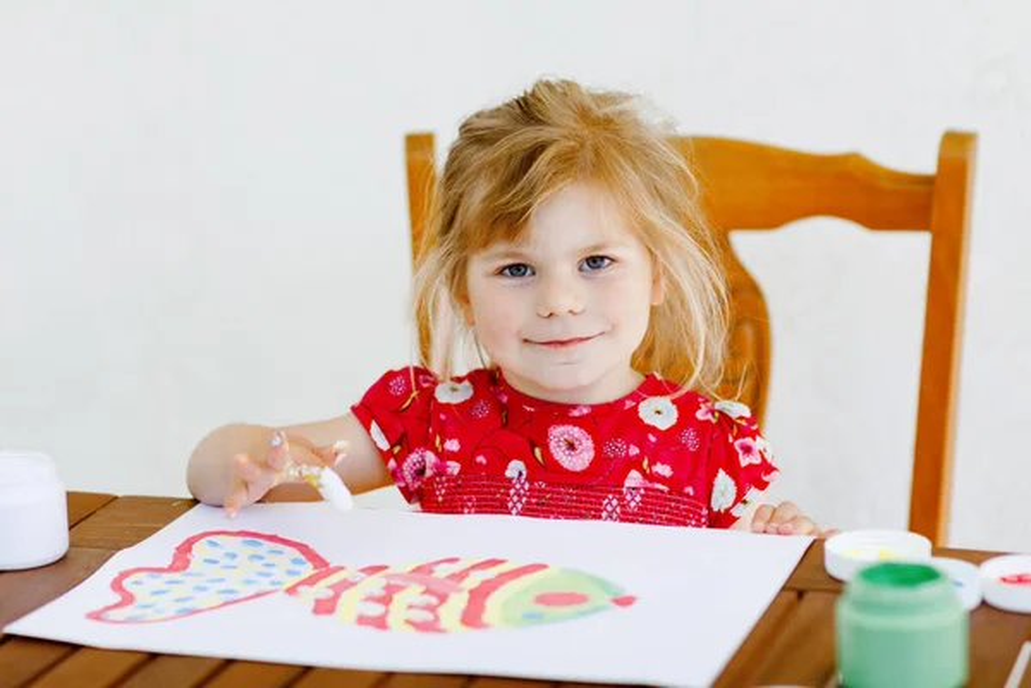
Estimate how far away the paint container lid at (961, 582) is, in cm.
126.9
